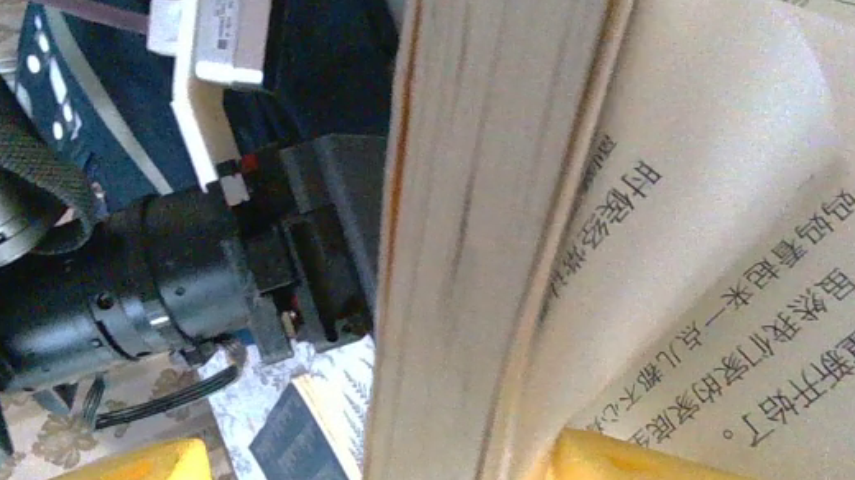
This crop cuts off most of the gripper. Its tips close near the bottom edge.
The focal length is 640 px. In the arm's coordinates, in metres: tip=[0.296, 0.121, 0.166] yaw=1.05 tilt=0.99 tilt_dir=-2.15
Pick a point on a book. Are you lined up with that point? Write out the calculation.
Book: at (635, 211)
Going straight down, the gripper lands at: (846, 224)
Error right in the image: about 0.010 m (as if seen from straight overhead; perspective puts the point's pixel left of the landing spot)
Error up in the image: about 0.033 m
Image right, in the arm's axes = (cos(yaw), sin(yaw)) = (cos(1.05), sin(1.05)) = (0.498, 0.867)
Image up, in the arm's axes = (-sin(yaw), cos(yaw)) = (-0.867, 0.498)
Move = error right * image right + error up * image up = 0.010 * (0.498, 0.867) + 0.033 * (-0.867, 0.498) = (-0.024, 0.025) m
New position = tip + move = (0.296, 0.121) + (-0.024, 0.025) = (0.272, 0.146) m
Distance to move = sqrt((-0.024)^2 + 0.025^2) = 0.035 m
Lined up (within 0.02 m)? 0.035 >= 0.02, so no
